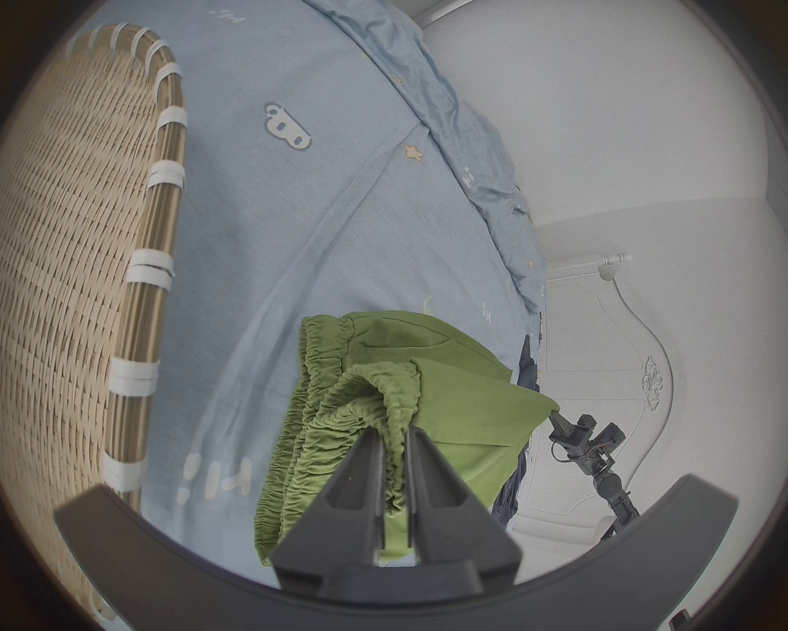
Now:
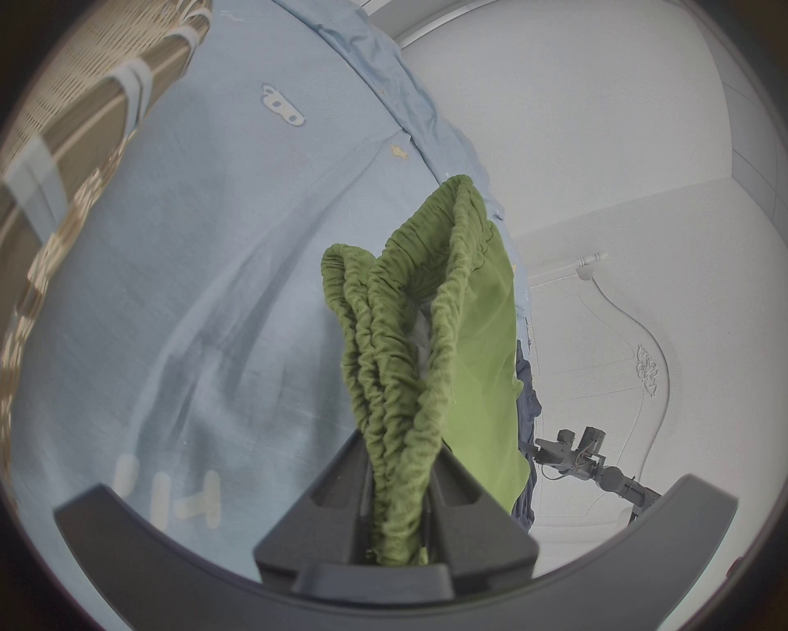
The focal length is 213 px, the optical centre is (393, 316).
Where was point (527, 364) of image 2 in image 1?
[532, 361]
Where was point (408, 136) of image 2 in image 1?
[426, 130]
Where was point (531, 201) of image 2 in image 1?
[560, 189]
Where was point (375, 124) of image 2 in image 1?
[389, 125]
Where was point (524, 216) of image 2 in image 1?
[551, 204]
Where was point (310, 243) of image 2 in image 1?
[317, 281]
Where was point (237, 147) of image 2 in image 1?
[245, 193]
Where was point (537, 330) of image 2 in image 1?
[550, 325]
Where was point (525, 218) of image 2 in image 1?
[551, 206]
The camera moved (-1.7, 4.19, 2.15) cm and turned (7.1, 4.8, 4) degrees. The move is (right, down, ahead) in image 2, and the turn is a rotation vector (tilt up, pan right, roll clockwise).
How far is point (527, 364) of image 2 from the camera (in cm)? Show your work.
Match in image 1: (532, 361)
Lens distortion: too large to triangulate
Depth by eye: about 58.2 cm
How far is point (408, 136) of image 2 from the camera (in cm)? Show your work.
Match in image 1: (426, 130)
Lens distortion: too large to triangulate
Depth by eye: about 32.5 cm
